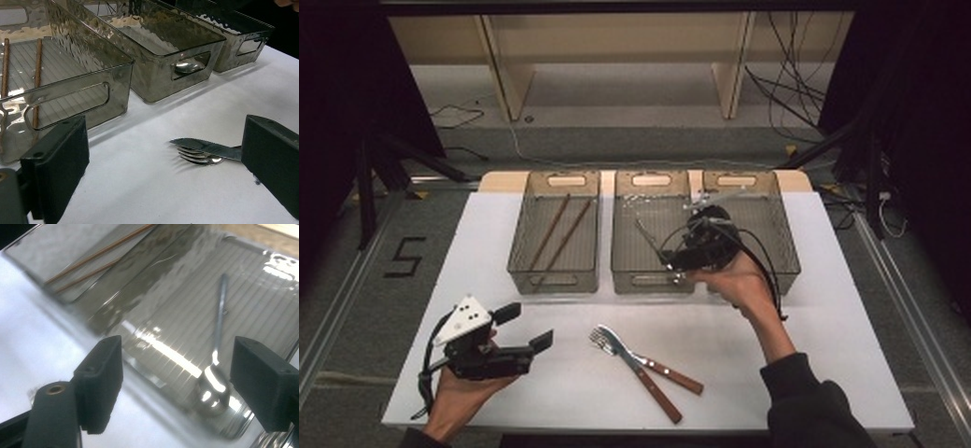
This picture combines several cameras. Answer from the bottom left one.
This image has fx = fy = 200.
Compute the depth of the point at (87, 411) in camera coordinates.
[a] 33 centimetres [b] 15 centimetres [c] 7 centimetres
c
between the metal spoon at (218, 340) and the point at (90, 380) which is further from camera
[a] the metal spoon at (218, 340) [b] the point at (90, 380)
a
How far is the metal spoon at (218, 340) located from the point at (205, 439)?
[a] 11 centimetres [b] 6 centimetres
a
